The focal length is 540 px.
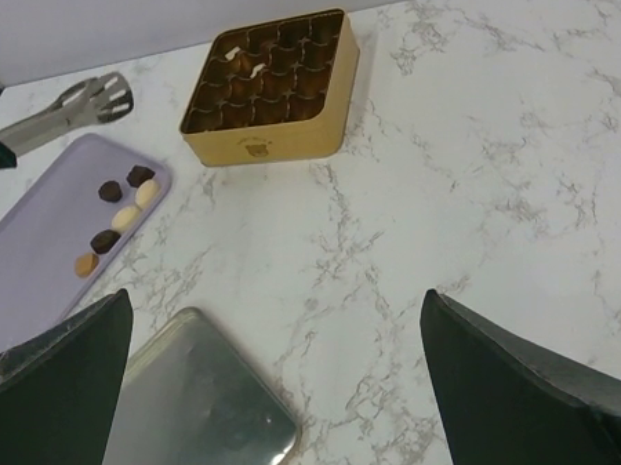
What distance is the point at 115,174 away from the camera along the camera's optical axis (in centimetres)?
69.5

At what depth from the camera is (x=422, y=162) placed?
21.47 inches

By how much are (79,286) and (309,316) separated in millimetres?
289

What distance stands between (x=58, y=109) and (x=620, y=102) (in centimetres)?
51.0

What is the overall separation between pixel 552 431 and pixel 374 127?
1.746 feet

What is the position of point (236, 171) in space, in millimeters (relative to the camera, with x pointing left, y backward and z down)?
(87, -627, -71)

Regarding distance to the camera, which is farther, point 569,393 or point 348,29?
point 348,29

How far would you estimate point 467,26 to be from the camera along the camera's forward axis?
0.628m

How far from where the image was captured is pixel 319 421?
440 mm

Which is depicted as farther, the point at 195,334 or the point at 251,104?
the point at 251,104

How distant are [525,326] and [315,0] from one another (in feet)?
1.705

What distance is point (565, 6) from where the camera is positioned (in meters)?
0.595

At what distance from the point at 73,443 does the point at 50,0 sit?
2.835 ft

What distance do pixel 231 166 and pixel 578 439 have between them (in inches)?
23.06

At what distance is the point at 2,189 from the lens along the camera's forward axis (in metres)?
0.777

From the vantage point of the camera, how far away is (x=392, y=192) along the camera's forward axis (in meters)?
0.538

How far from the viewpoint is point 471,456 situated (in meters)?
0.114

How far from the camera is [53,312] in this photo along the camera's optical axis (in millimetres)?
601

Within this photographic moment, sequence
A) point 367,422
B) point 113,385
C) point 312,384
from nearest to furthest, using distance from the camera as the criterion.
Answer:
1. point 113,385
2. point 367,422
3. point 312,384

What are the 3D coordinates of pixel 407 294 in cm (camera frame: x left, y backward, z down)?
(-8.4, -47.4, 5.4)

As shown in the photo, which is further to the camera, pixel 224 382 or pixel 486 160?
pixel 486 160

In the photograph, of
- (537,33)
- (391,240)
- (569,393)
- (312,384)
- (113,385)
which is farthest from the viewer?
(537,33)

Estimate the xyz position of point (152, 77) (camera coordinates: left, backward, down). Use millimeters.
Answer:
(238, -798, -233)
